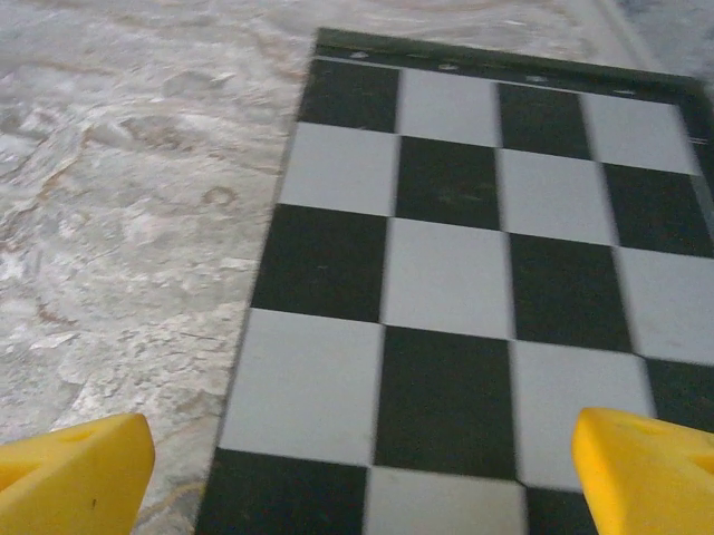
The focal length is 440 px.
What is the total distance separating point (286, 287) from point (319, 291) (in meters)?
0.010

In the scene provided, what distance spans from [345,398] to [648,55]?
298 mm

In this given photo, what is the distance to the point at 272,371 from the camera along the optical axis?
0.401 ft

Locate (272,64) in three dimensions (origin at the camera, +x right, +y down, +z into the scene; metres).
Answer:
(-0.048, -0.115, 0.245)

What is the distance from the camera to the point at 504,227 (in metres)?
0.152

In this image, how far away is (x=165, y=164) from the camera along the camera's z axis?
0.672 ft

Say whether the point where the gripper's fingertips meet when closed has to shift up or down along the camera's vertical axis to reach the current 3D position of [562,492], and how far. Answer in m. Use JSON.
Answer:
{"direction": "down", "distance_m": 0.023}

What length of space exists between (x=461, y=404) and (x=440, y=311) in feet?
0.092

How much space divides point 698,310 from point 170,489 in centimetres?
18.3

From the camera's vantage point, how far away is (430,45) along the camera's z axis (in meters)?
0.197

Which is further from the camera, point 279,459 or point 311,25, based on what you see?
point 311,25

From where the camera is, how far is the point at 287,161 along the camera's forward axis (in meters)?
0.160

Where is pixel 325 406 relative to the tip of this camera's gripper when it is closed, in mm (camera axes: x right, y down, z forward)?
(-10, 2, 25)

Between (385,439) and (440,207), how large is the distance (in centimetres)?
8.0

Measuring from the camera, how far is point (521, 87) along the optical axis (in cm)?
18.9

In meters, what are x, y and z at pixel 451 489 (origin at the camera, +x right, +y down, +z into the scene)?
(0.024, 0.057, 0.111)

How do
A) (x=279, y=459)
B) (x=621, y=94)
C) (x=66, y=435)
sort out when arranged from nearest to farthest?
(x=66, y=435) < (x=279, y=459) < (x=621, y=94)

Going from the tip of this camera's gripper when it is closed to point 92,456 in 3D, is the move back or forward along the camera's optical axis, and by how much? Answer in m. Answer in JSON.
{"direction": "back", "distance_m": 0.018}

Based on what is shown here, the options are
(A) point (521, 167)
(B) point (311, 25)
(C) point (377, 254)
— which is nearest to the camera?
(C) point (377, 254)

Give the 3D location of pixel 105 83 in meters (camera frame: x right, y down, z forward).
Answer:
(-0.133, -0.098, 0.227)

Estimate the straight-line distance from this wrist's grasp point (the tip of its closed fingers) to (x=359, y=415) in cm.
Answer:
2.5

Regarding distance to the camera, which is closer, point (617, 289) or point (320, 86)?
point (617, 289)

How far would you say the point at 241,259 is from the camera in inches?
7.23

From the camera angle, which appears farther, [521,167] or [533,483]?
[521,167]

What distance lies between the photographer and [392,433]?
0.117 metres

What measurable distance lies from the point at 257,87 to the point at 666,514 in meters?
0.239

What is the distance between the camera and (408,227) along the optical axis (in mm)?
149
